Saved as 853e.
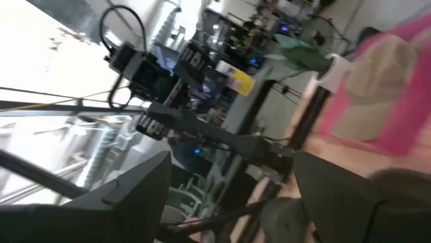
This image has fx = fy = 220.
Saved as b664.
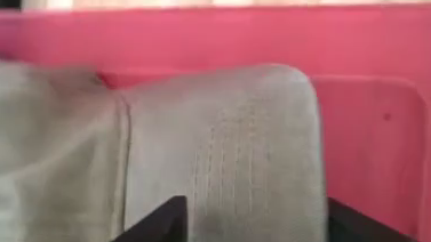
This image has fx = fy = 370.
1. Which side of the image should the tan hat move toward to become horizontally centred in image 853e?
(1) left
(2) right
(1)
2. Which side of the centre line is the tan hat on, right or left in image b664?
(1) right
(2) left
(2)
